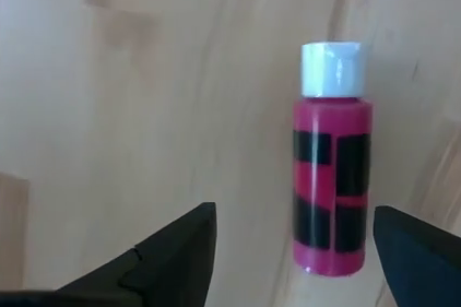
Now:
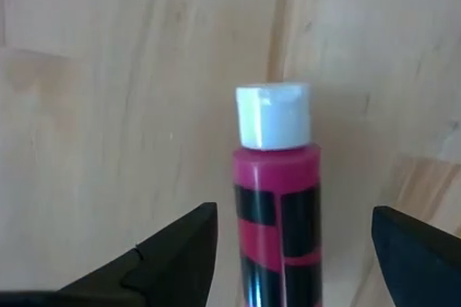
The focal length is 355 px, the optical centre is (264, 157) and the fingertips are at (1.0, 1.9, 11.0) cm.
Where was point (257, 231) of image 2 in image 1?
[311, 170]
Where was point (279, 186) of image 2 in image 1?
[336, 128]
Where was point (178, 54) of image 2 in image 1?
[251, 17]
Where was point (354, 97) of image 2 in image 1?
[404, 65]
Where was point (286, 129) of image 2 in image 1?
[345, 80]
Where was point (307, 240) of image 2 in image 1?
[356, 185]
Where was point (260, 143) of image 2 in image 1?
[320, 91]
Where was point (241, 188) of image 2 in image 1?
[300, 131]
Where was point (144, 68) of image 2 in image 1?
[221, 29]
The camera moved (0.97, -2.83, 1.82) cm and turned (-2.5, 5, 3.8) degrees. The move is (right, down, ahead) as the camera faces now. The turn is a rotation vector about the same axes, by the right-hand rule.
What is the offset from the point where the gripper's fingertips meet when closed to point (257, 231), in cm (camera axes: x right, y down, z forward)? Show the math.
In image 1: (311, 170)
Lens distortion: small
Without the rotation = (311, 170) rotated by (2.5, -5, -3.8) degrees = (280, 152)
Parallax in y = 152 - 231 = -79 px
Pixels from centre = 152 - 157 = -5 px
Depth = (focal length · move down - pixels from centre · move ahead) / parallax = (355 · (-2.83) - (-5) · 1.82) / (-79) = (-1004.65 - (-9.1)) / (-79) = -995.55 / (-79) = 12.6 cm
Right of the camera = (x - centre x) · depth / focal length = (257 - 264) · 12.6 / 355 = -0.2 cm
Down from the camera = (y - centre y) · depth / focal length = (231 - 157) · 12.6 / 355 = 2.6 cm
Offset = (right, down, depth) - fingertips = (-0.2, 2.6, 12.6) - (1.0, 1.9, 11.0) = (-1.2, 0.7, 1.6) cm
Would the fingertips close on that exact spot? maybe
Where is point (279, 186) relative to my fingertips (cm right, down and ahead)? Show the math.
In image 1: (336, 128)
Lens distortion: small
Without the rotation = (336, 128) rotated by (2.5, -5, -3.8) degrees = (302, 109)
Parallax in y = 109 - 186 = -77 px
Pixels from centre = 109 - 157 = -48 px
Depth = (focal length · move down - pixels from centre · move ahead) / parallax = (355 · (-2.83) - (-48) · 1.82) / (-77) = (-1004.65 - (-87.36)) / (-77) = -917.29 / (-77) = 11.9 cm
Right of the camera = (x - centre x) · depth / focal length = (279 - 264) · 11.9 / 355 = 0.5 cm
Down from the camera = (y - centre y) · depth / focal length = (186 - 157) · 11.9 / 355 = 1.0 cm
Offset = (right, down, depth) - fingertips = (0.5, 1.0, 11.9) - (1.0, 1.9, 11.0) = (-0.5, -0.9, 0.9) cm
Would the fingertips close on that exact spot? maybe
